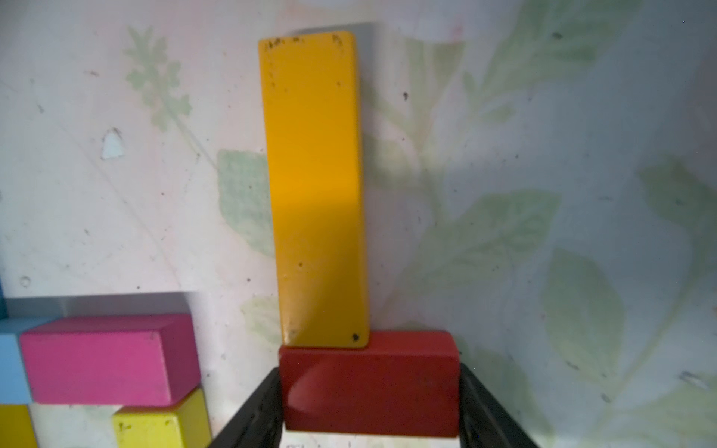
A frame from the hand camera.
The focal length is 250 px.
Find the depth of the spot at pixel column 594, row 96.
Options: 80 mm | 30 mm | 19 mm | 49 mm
80 mm
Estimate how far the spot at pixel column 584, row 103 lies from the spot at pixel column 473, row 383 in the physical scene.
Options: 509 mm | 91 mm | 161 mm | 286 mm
91 mm
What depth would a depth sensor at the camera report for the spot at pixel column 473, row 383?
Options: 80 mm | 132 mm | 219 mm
80 mm
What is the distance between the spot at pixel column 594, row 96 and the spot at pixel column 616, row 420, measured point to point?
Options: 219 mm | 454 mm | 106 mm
106 mm
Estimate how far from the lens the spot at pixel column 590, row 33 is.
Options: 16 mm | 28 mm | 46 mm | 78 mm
78 mm
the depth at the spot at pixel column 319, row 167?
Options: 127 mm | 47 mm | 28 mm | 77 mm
77 mm
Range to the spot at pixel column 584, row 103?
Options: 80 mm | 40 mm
80 mm
